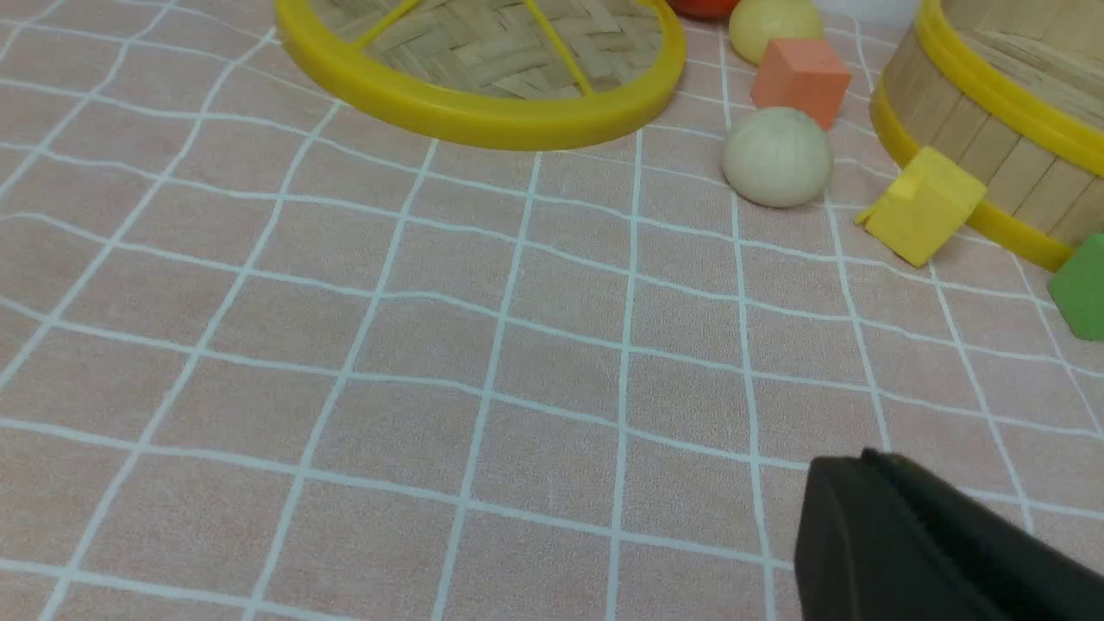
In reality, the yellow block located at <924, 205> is 48 mm wide.
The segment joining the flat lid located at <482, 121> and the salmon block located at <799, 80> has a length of 171 mm.
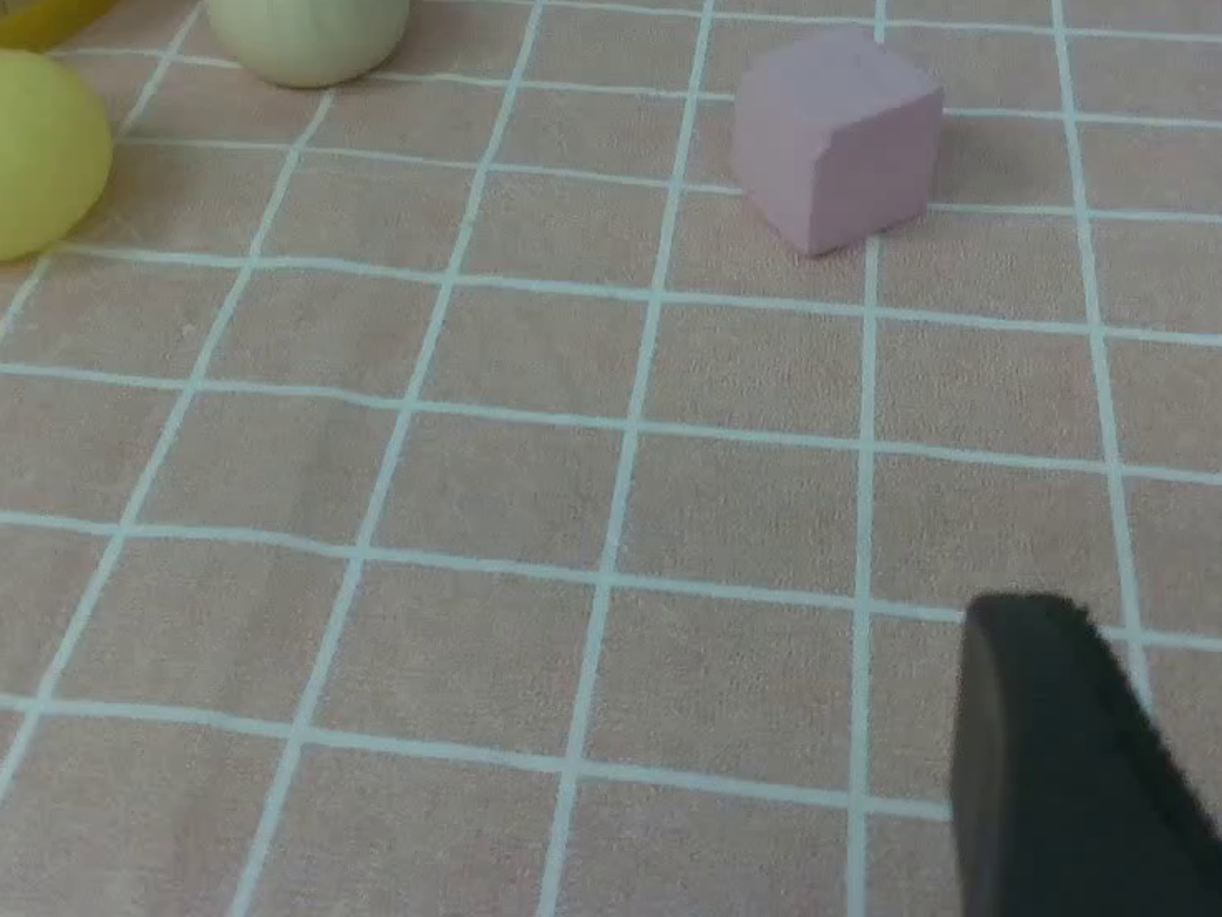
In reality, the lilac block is 51 mm wide.
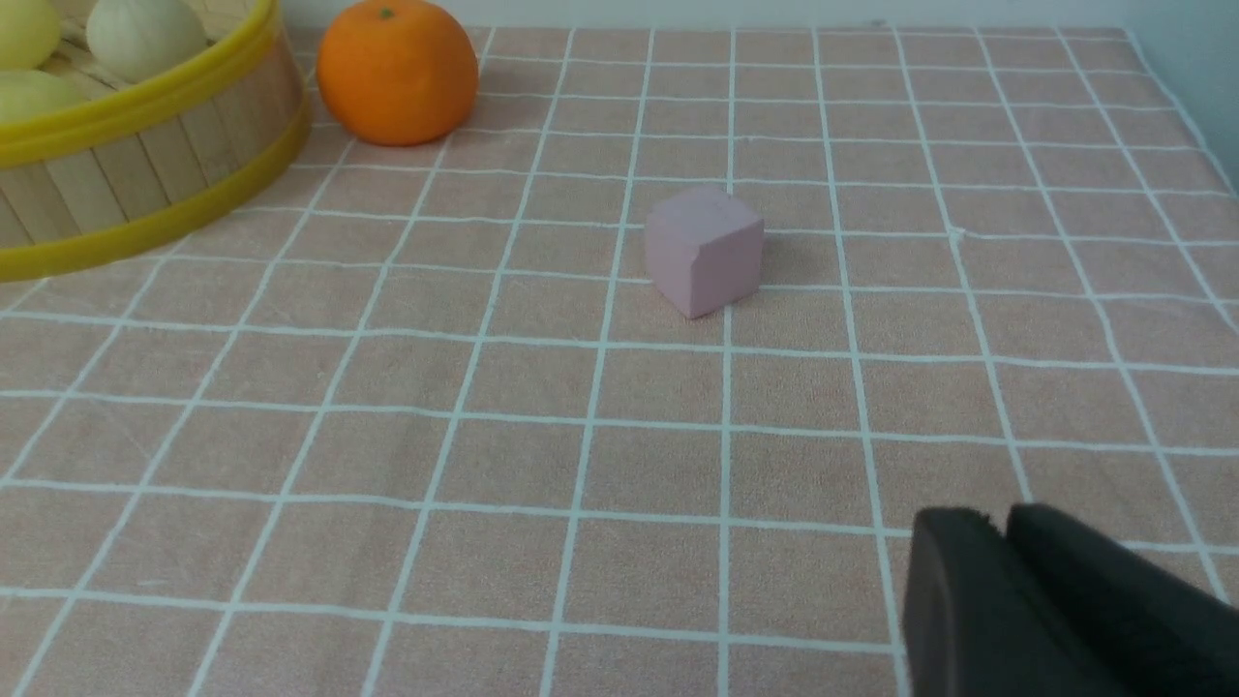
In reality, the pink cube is 50 mm wide.
